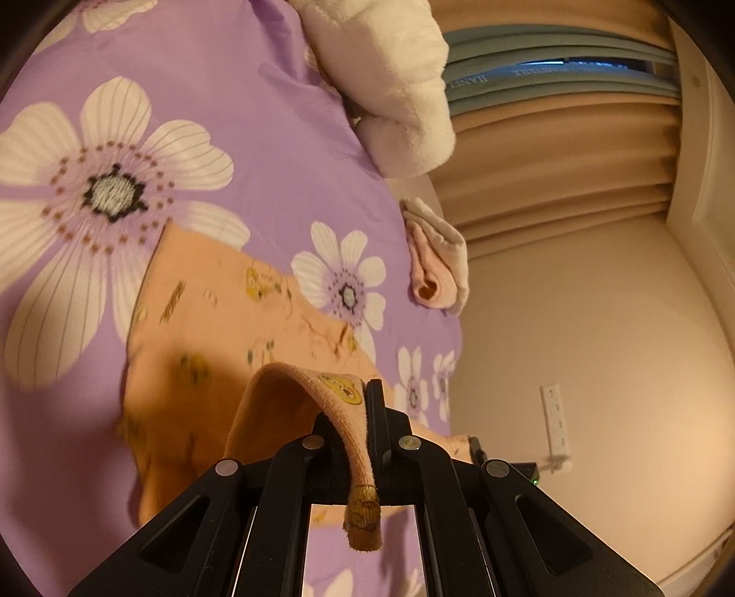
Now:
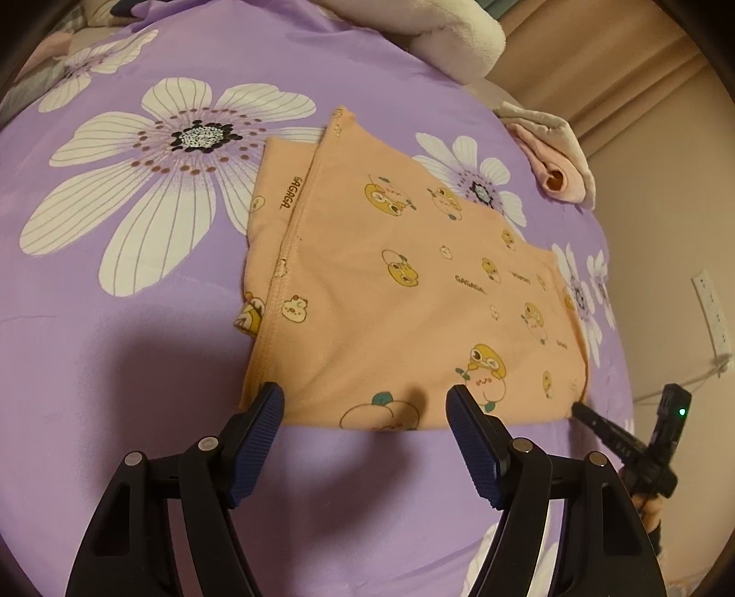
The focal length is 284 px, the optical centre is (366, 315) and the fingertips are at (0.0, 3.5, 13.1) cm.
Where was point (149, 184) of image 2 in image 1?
[51, 252]
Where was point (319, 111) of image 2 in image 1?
[233, 183]
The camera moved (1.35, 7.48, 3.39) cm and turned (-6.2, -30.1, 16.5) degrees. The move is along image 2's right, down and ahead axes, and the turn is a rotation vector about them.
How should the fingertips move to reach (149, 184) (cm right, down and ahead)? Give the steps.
In image 1: (51, 252)
Lens distortion: too large to triangulate
Depth ≈ 12.0 cm
Right of the camera ≈ -13.1 cm
Down from the camera ≈ -7.9 cm
From the fingertips = (right, down, depth) − fingertips = (-13.1, -7.9, 12.0) − (0.0, 3.5, 13.1) = (-13.1, -11.4, -1.1) cm
Would closing now pinch that exact spot? no
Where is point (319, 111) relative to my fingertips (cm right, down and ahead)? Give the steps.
In image 1: (233, 183)
Lens distortion: too large to triangulate
Depth ≈ 23.2 cm
Right of the camera ≈ -4.8 cm
Down from the camera ≈ -20.8 cm
From the fingertips = (right, down, depth) − fingertips = (-4.8, -20.8, 23.2) − (0.0, 3.5, 13.1) = (-4.8, -24.3, 10.1) cm
Would closing now pinch that exact spot? no
